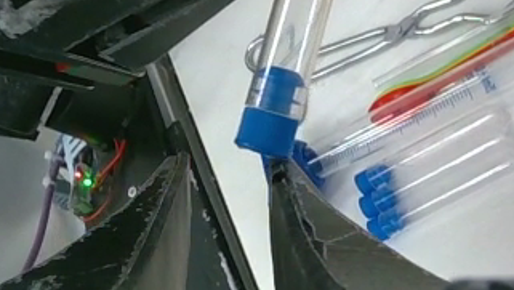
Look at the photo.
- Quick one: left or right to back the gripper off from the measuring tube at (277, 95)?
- left
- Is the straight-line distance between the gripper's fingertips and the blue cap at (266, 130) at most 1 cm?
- no
